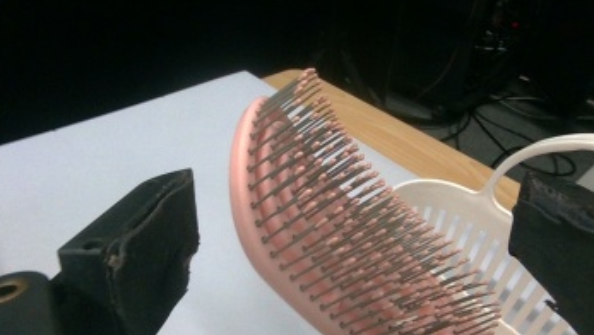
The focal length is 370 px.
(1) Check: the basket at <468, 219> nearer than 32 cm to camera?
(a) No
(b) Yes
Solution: b
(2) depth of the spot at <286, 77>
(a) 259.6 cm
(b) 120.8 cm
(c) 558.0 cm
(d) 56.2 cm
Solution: d
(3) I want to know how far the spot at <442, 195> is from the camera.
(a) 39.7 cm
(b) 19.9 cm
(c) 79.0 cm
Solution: b
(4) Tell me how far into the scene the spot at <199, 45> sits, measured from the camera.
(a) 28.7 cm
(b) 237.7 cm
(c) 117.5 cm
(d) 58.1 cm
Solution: c
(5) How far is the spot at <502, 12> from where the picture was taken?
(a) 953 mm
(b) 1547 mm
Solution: b
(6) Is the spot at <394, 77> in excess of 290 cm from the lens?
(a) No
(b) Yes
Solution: a
